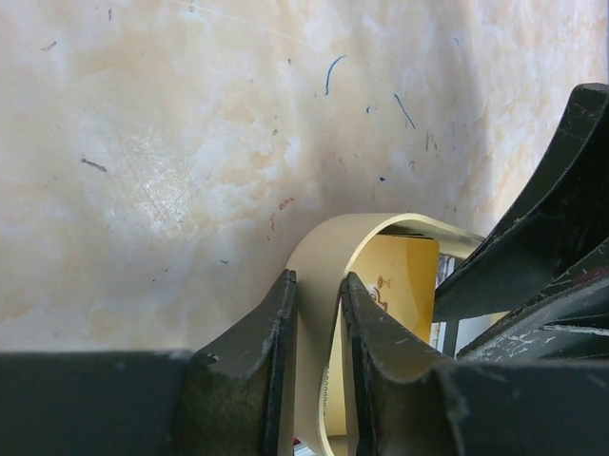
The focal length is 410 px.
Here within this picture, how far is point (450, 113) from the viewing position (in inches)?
9.48

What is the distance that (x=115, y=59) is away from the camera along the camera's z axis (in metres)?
0.122

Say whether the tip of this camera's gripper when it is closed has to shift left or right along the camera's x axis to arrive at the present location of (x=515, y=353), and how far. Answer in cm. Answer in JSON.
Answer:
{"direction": "right", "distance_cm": 7.4}

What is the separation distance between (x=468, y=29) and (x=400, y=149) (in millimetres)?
98

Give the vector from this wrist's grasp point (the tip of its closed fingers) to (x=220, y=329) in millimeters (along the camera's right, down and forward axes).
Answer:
(-38, 19, 8)

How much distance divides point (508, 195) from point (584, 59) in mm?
197

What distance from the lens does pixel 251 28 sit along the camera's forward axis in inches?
5.90

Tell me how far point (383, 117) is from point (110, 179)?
0.131 meters

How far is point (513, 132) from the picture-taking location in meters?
0.299

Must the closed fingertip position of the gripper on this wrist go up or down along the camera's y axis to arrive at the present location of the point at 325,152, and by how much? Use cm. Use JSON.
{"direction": "up", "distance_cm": 5.3}

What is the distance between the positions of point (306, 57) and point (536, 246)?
0.129 metres

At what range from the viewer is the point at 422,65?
0.717 ft

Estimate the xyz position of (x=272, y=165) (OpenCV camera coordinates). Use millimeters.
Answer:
(-12, -25, 163)

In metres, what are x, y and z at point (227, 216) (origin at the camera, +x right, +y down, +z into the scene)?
(-0.028, -0.004, 0.153)

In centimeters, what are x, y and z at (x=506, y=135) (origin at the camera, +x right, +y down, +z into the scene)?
(14.8, -6.8, 29.3)

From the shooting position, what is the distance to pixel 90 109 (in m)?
0.120

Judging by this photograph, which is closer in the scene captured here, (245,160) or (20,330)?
(20,330)

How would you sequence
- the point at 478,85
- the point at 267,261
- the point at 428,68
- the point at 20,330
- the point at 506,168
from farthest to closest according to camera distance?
the point at 506,168 → the point at 478,85 → the point at 428,68 → the point at 267,261 → the point at 20,330

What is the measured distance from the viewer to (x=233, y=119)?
0.150m

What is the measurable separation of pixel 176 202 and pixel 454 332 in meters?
0.153

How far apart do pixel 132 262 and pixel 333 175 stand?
9.2cm

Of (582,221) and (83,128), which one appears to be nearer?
(83,128)

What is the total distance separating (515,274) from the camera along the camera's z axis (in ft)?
0.600

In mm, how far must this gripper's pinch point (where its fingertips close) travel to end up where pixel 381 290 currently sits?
39

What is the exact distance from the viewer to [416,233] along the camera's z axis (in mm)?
182

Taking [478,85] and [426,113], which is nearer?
[426,113]

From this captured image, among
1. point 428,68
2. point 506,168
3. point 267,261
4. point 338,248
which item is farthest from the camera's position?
point 506,168
